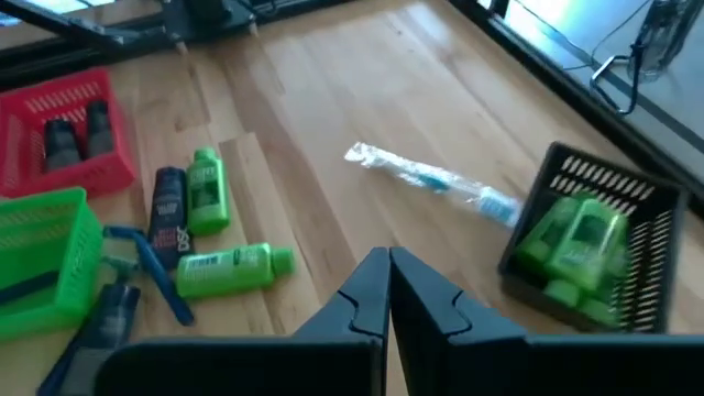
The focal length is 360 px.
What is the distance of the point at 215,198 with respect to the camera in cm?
34.3

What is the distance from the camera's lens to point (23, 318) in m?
0.26

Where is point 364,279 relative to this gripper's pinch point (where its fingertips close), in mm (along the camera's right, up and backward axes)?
(-9, 0, 30)

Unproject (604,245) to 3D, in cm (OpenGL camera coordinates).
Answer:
(19.3, -3.8, -27.8)

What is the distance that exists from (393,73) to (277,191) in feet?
0.76

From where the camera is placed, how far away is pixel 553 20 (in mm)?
2031

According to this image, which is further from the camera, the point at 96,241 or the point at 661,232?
the point at 96,241

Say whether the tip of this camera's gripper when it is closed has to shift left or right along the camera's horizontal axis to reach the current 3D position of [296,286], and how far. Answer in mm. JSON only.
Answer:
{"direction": "left", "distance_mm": 66}

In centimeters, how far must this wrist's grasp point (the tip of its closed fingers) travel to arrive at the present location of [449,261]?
22.9

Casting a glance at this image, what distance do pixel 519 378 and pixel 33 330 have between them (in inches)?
15.18

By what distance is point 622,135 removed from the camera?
0.38 metres

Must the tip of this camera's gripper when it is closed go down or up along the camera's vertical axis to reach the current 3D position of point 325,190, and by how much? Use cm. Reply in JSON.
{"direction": "up", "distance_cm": 2.5}

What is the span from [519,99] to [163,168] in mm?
417

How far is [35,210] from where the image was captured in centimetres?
31.5

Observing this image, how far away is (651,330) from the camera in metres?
0.24

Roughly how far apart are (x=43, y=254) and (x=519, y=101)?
0.54 m

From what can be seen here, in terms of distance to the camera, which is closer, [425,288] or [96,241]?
[425,288]

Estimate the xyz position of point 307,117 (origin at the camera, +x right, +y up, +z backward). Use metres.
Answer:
(-0.063, 0.098, -0.434)

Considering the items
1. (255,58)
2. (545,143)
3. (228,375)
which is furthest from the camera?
(255,58)

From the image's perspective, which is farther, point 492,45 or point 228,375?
point 492,45

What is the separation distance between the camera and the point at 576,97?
1.376 ft

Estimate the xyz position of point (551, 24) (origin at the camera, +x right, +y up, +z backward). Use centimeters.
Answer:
(109.3, 98.1, -200.4)

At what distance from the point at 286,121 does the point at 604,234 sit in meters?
0.34

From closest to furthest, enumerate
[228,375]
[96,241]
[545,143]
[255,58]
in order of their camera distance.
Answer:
[228,375]
[96,241]
[545,143]
[255,58]

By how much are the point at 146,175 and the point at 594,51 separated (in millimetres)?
2205

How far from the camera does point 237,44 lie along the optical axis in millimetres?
523

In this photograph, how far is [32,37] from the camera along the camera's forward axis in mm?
517
